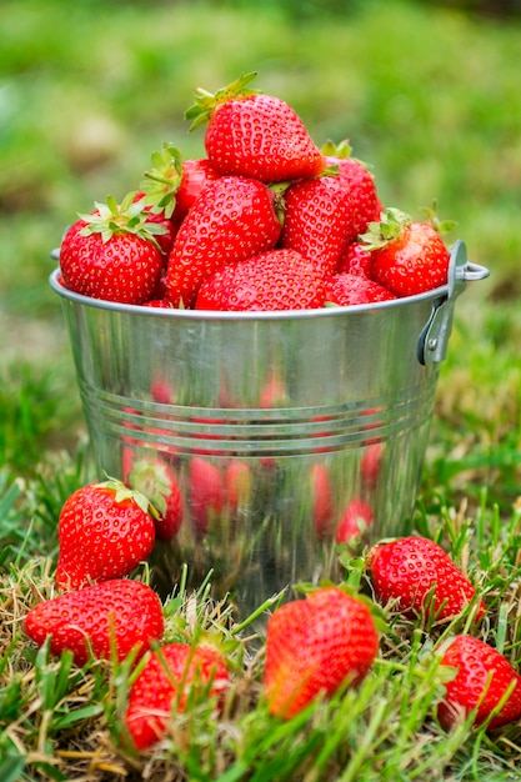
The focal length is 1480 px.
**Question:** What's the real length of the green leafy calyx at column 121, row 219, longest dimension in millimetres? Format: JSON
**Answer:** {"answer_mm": 28}

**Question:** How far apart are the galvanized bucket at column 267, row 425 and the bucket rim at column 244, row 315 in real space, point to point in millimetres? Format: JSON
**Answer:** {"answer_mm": 40}

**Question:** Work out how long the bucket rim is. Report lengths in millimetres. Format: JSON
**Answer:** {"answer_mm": 123}

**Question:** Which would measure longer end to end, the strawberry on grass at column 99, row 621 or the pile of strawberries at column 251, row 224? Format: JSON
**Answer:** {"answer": "pile of strawberries"}

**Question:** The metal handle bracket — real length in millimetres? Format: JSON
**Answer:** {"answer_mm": 43}

